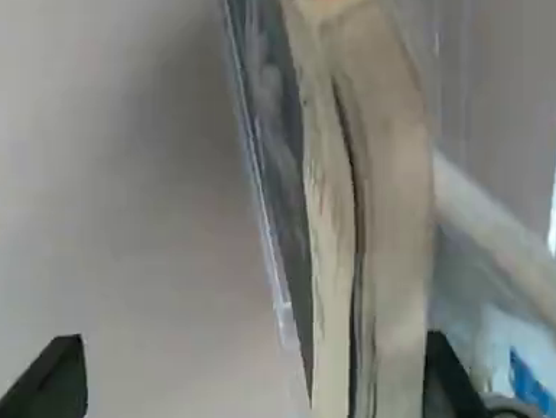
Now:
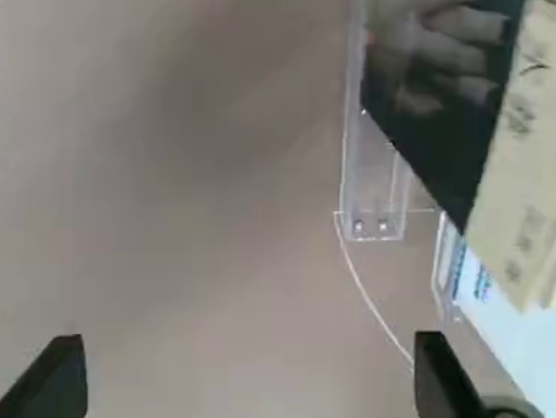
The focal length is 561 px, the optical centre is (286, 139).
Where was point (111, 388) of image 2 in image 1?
out of view
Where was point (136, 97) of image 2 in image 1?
[19, 215]
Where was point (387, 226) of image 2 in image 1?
hidden
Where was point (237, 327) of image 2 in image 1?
out of view
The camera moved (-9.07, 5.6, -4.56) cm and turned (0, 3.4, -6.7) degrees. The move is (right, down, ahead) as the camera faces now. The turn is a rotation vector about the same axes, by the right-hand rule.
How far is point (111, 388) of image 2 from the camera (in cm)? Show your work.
Same point in image 1: out of view, so can't triangulate
Estimated depth: about 52.4 cm
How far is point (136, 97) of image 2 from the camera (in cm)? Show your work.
Same point in image 1: (19, 215)
Lens distortion: small
Without the rotation = (19, 215) rotated by (0, -3.4, 6.7) degrees = (-30, 183)
Parallax in x = -30 - 136 = -166 px
Pixels from centre = -30 - 286 = -316 px
Depth = (focal length * move right - pixels from centre * move ahead) / parallax = (561 * (-9.07) - (-316) * (-4.56)) / (-166) = (-5088.27 - 1440.96) / (-166) = -6529.23 / (-166) = 39.3 cm
